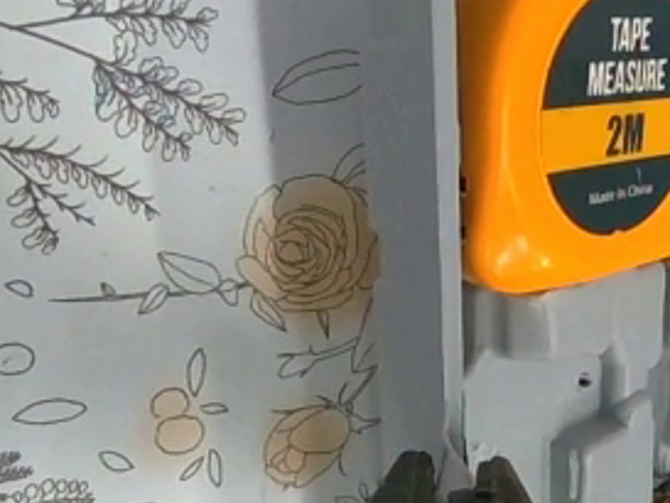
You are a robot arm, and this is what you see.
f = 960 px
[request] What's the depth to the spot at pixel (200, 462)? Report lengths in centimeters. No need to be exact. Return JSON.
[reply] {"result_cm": 18}
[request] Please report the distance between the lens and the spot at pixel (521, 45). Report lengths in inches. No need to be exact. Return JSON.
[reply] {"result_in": 5}
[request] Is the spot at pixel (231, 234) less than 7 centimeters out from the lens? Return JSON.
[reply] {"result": false}
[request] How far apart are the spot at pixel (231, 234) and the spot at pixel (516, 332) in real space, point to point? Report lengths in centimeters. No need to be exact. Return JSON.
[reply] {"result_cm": 5}
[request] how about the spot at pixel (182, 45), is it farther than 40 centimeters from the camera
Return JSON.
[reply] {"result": false}
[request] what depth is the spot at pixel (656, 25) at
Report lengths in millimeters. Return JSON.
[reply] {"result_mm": 150}
